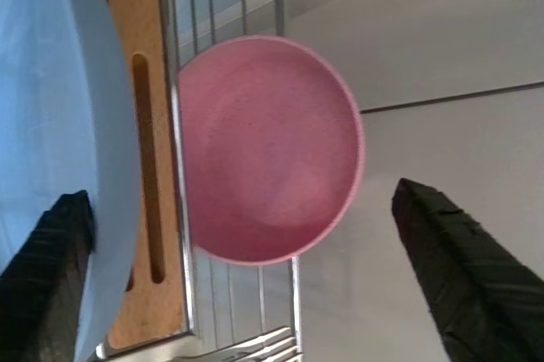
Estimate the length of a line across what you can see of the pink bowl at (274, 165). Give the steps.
Physical size ~ 12.6 cm
Edge pixels: (266, 36), (281, 260)
Size in pixels = sqrt((281 - 266)**2 + (260 - 36)**2) = 225 px
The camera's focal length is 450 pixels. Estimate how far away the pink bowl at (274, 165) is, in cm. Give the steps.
Depth = focal length * physical size / size in pixels = 450 * 12.6 / 225 = 25.2 cm
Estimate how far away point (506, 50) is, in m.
0.25
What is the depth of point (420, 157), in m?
0.31
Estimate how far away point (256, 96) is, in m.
0.27
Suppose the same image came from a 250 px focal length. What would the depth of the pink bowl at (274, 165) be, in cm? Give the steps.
Depth = focal length * physical size / size in pixels = 250 * 12.6 / 225 = 14.0 cm
